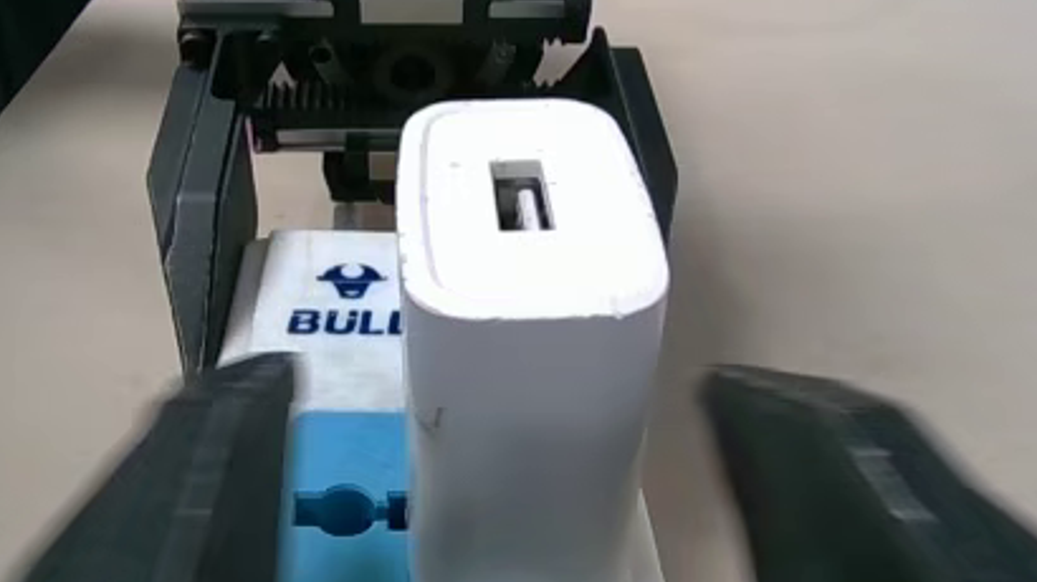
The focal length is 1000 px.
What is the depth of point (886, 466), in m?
0.077
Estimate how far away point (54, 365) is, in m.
0.195
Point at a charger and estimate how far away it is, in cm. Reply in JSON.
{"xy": [529, 365], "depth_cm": 8.8}
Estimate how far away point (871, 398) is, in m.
0.090
